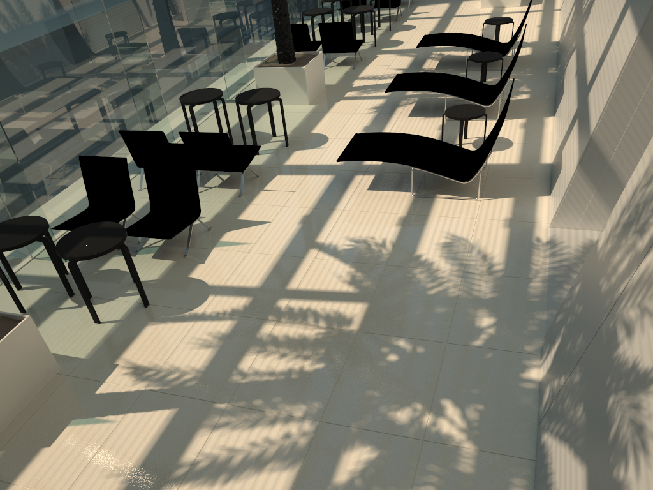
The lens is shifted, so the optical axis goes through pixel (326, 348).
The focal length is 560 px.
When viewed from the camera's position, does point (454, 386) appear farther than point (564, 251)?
No

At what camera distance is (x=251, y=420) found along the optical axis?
450 centimetres

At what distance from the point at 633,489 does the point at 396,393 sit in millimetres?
2322

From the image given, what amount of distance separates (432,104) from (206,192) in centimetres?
441

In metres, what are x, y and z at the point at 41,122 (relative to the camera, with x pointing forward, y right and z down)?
(6.70, -3.44, -2.72)

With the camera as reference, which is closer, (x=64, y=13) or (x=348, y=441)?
(x=348, y=441)

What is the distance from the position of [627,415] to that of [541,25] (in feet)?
43.0

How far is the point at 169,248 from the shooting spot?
6.72 meters

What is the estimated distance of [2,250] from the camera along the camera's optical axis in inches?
217

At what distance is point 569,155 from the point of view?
6.31m

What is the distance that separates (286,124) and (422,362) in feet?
20.8

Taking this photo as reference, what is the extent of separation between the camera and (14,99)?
20.7ft

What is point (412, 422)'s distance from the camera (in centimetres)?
432

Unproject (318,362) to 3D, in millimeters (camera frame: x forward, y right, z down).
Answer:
(4947, -71, 121)

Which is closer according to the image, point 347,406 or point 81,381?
point 347,406

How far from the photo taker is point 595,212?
5.97 m

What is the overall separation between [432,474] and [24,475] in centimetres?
311

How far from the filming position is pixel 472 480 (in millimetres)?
3882

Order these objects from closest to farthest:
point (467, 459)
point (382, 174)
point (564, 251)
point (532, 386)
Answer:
point (467, 459)
point (532, 386)
point (564, 251)
point (382, 174)

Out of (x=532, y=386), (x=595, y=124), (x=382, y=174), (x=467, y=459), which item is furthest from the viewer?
(x=382, y=174)

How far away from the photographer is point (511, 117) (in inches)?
346

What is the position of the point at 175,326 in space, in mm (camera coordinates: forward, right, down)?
(5544, -1510, -221)

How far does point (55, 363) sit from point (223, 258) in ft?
7.15
